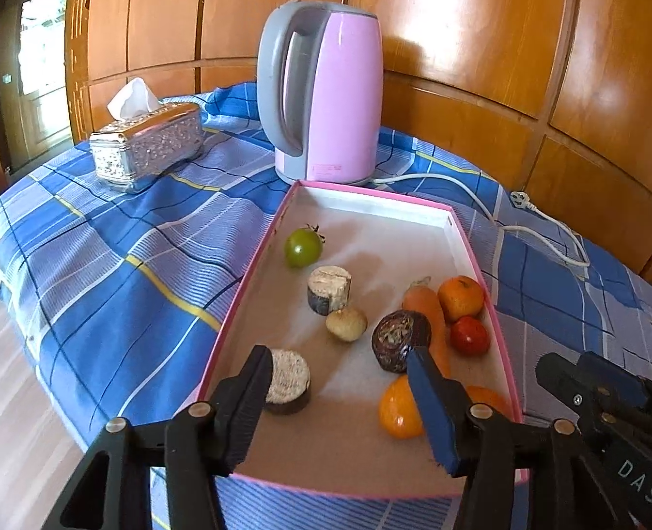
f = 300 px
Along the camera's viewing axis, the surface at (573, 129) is 334 mm out.
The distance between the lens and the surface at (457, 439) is 62 mm.
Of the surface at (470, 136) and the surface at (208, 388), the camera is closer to the surface at (208, 388).
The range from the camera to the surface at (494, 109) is 395 mm.
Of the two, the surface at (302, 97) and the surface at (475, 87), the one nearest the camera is the surface at (302, 97).
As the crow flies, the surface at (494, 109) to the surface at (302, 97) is 337 mm.
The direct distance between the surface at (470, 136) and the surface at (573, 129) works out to 198 mm.
